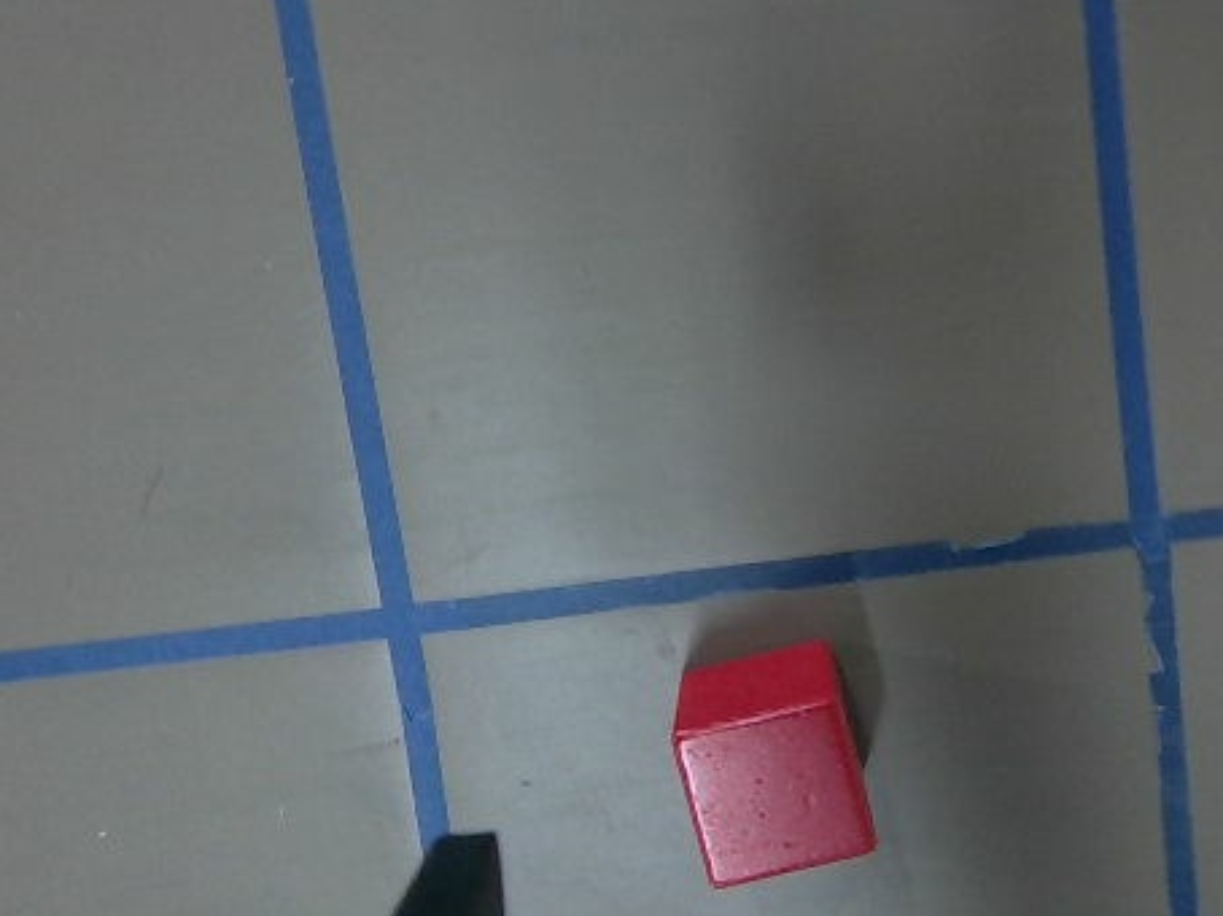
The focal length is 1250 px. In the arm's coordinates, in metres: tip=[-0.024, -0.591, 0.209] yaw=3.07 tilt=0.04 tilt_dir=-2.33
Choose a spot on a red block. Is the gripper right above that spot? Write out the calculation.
Red block: at (766, 758)
Spot straight below the gripper: (804, 526)
Gap right in the image ≈ -0.014 m
Gap up in the image ≈ -0.057 m
Image right, in the arm's axes = (cos(yaw), sin(yaw)) = (cos(3.07), sin(3.07)) = (-0.997, 0.072)
Image up, in the arm's axes = (-sin(yaw), cos(yaw)) = (-0.072, -0.997)
Move = gap right × image right + gap up × image up = -0.014 × (-0.997, 0.072) + (-0.057) × (-0.072, -0.997) = (0.018, 0.056) m
Target = tip + move = (-0.024, -0.591) + (0.018, 0.056) = (-0.006, -0.535) m
Length of the move = √(0.018² + 0.056²) = 0.059 m
Lined up (within 0.02 m)? 0.059 ≥ 0.02, so no
